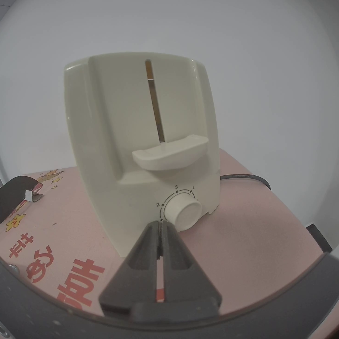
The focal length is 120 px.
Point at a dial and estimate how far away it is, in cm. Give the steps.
Position in the image: (182, 213)
Opposite edges: (171, 223), (194, 198)
Apparent size = √((194 − 171)² + (223 − 198)²) = 34 px
Physical size ≈ 2.5 cm
Distance from the camera = focal length × physical size ÷ apparent size = 120 × 2.5 ÷ 34 = 8.8 cm
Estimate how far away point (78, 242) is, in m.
0.110
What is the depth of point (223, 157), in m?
0.284
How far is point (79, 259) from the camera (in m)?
0.089
